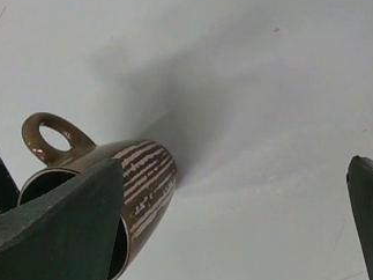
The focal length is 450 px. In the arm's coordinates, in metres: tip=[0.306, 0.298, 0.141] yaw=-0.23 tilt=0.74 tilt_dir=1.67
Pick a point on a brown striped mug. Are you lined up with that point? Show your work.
Brown striped mug: at (135, 187)
Going straight down, the gripper lands at: (296, 104)
Offset right in the picture ≈ -0.074 m
Offset up in the picture ≈ -0.037 m
Picture right, in the arm's axes = (cos(yaw), sin(yaw)) = (cos(-0.23), sin(-0.23)) = (0.974, -0.228)
Picture up, in the arm's axes = (-sin(yaw), cos(yaw)) = (0.228, 0.974)
Move = offset right * picture right + offset up * picture up = -0.074 * (0.974, -0.228) + (-0.037) * (0.228, 0.974) = (-0.081, -0.019) m
Target = tip + move = (0.306, 0.298) + (-0.081, -0.019) = (0.225, 0.279) m
Distance to move = sqrt((-0.081)^2 + (-0.019)^2) = 0.083 m
Lined up (within 0.02 m)? 0.083 >= 0.02, so no
